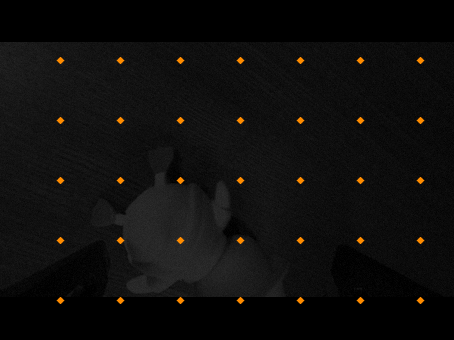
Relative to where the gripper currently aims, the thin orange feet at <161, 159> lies 38 millimeters to the left and 19 millimeters up.
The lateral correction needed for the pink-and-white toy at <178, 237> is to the left.
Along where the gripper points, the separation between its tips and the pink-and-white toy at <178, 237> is 15 millimeters.
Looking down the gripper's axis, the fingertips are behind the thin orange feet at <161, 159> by 56 millimeters.
